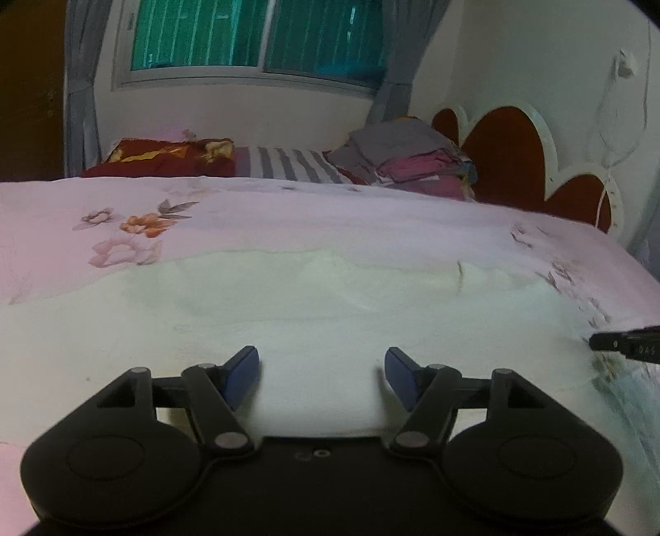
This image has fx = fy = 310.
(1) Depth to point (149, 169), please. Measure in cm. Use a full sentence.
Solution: From the viewpoint of this photo, point (149, 169) is 87.5 cm away.
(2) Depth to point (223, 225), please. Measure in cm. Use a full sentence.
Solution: From the viewpoint of this photo, point (223, 225) is 28.5 cm away.
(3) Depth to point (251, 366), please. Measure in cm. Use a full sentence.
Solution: From the viewpoint of this photo, point (251, 366) is 13.5 cm away.
